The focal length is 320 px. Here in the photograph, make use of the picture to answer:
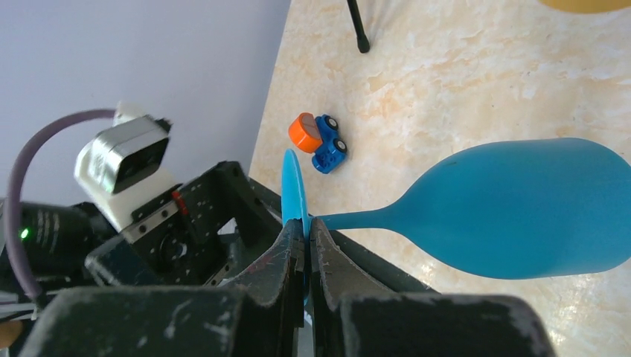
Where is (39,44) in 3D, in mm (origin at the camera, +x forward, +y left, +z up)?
(538, 466, 230)

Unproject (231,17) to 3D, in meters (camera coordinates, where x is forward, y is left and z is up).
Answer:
(0.709, 0.186, 0.362)

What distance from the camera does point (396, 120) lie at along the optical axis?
0.461m

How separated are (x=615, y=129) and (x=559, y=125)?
4.2 centimetres

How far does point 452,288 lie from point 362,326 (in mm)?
393

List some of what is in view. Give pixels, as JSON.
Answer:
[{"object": "blue wine glass", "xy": [521, 216]}]

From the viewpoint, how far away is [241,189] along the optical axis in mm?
276

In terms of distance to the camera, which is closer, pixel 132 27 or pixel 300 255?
pixel 300 255

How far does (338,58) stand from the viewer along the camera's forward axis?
57.2cm

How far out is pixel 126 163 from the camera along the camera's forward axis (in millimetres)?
199

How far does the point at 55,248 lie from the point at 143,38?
20.97 inches

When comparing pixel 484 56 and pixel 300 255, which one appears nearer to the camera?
pixel 300 255

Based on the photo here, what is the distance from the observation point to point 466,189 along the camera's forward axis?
183 millimetres

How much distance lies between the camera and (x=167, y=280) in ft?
0.761

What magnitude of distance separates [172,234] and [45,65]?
0.528 m

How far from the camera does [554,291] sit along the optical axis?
300mm

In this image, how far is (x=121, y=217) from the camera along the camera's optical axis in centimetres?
21.4

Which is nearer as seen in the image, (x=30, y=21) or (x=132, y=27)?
(x=30, y=21)
